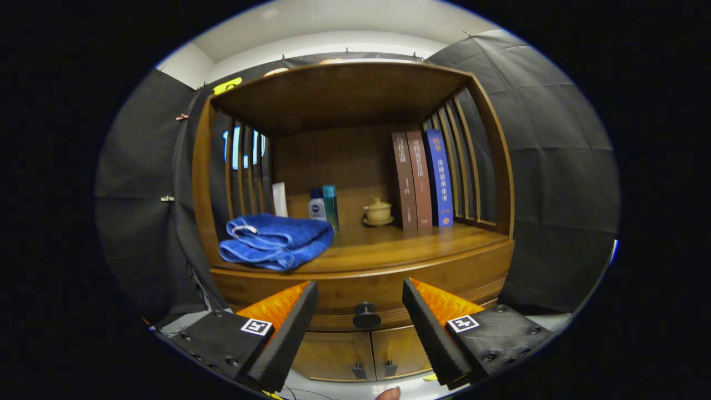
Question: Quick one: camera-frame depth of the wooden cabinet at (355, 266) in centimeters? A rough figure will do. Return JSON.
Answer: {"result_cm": 25}

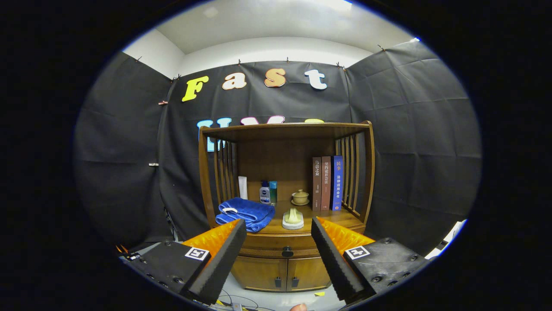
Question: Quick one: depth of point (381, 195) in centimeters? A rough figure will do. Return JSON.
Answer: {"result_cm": 82}

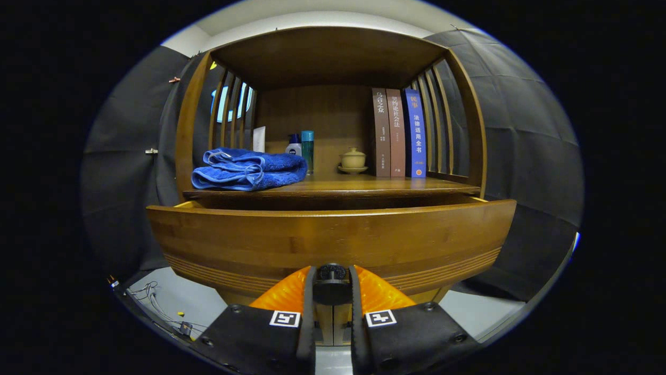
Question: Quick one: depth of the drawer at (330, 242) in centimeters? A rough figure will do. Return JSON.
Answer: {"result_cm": 15}

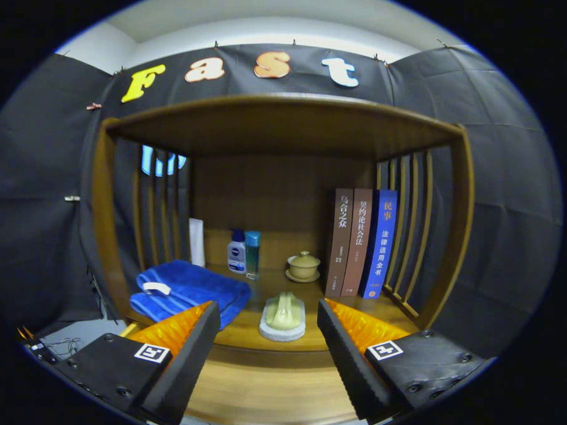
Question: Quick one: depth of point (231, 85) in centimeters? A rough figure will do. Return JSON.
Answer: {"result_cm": 83}

